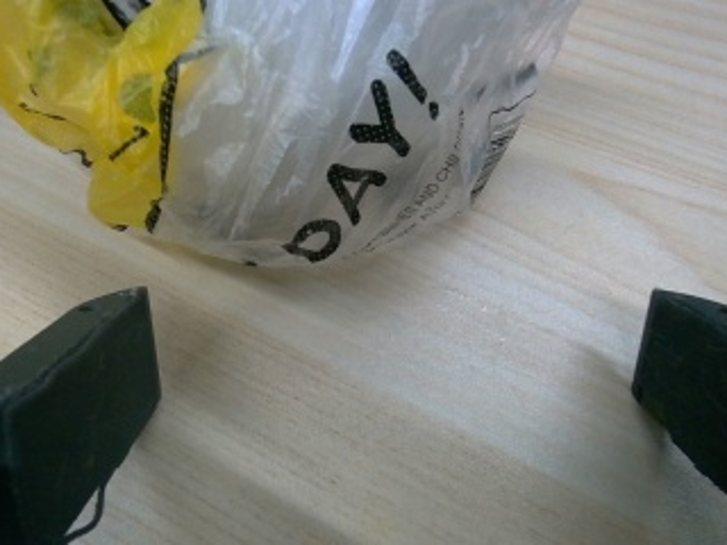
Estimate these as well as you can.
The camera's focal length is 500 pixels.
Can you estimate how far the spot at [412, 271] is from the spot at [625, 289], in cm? 4.7 cm.
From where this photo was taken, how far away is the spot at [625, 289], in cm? 11.0 cm.
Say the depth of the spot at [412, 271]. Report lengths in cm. 11.1 cm.
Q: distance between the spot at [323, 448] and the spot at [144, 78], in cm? 7.0 cm.
